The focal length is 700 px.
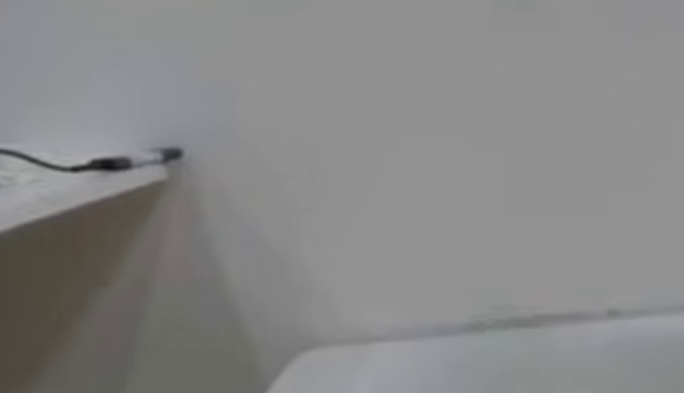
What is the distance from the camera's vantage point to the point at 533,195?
0.655m

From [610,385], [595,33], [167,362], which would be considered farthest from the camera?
[167,362]

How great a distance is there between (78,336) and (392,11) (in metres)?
0.489

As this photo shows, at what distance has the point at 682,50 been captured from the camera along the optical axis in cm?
59.3

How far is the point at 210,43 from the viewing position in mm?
715

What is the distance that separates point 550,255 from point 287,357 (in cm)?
29.9

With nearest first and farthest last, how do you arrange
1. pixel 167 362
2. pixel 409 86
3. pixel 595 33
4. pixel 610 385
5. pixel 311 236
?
1. pixel 610 385
2. pixel 595 33
3. pixel 409 86
4. pixel 311 236
5. pixel 167 362

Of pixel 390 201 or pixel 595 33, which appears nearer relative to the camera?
pixel 595 33

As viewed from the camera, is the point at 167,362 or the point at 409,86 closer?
the point at 409,86

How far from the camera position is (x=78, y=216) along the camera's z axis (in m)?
0.788

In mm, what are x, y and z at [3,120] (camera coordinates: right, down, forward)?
(-333, -72, 790)

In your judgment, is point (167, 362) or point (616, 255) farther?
point (167, 362)

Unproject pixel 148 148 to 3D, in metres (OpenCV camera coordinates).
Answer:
(-0.186, -0.044, 0.754)

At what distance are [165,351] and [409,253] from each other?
29.5cm

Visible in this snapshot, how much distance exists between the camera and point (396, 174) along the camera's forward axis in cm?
68.9

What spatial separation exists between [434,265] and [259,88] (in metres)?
0.239

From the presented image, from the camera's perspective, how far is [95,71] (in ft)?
2.470

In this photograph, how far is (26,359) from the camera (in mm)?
844

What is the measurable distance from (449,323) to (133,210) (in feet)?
1.127

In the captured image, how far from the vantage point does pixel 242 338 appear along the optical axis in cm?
76.8

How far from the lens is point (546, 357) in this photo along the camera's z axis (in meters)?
0.596

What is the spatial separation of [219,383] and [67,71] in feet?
1.144

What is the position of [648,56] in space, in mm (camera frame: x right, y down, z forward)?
(272, -126, 603)
